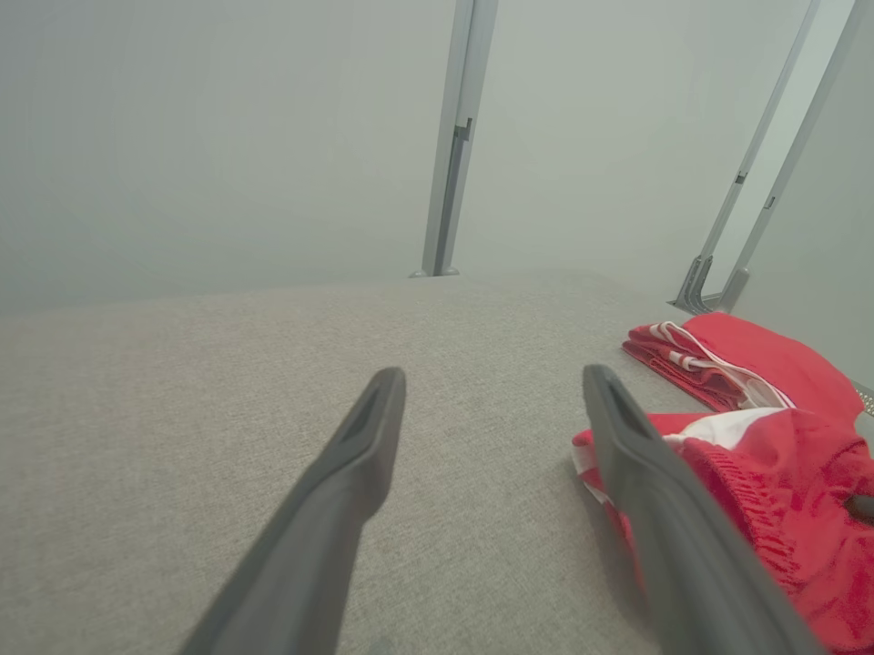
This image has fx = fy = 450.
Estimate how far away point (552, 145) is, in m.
0.835
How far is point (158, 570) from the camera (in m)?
0.158
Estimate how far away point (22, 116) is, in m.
0.406
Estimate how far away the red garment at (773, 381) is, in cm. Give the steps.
Real size ~ 18.2 cm
Opposite edges: (637, 327), (857, 415)
Size in the image = sqrt((857 - 637)**2 + (415 - 327)**2) = 237 px
Depth = focal length * real size / size in the image = 450 * 18.2 / 237 = 34.6 cm
